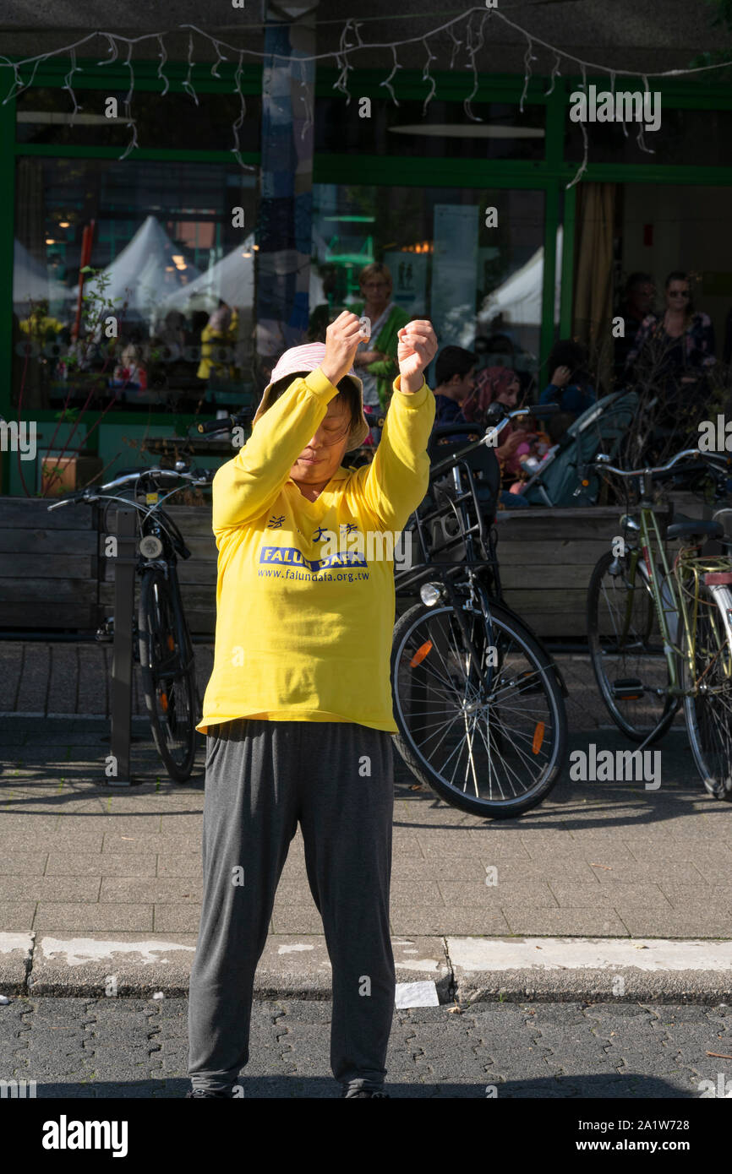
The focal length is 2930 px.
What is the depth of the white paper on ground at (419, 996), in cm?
885.7
